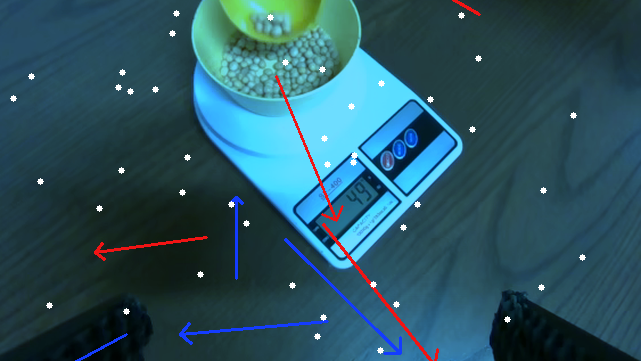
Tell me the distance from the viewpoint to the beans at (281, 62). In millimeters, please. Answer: 294
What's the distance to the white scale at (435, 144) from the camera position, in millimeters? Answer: 305
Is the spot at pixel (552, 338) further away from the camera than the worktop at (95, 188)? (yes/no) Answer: No.
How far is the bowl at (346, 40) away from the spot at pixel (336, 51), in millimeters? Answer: 16
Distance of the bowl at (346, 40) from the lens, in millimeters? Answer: 286
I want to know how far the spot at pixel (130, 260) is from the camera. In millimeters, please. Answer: 286
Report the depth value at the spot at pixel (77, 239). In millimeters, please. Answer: 291
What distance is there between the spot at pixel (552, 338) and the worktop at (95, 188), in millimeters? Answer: 331
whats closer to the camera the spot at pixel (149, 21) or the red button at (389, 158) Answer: red button at (389, 158)
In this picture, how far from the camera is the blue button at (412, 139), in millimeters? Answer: 304
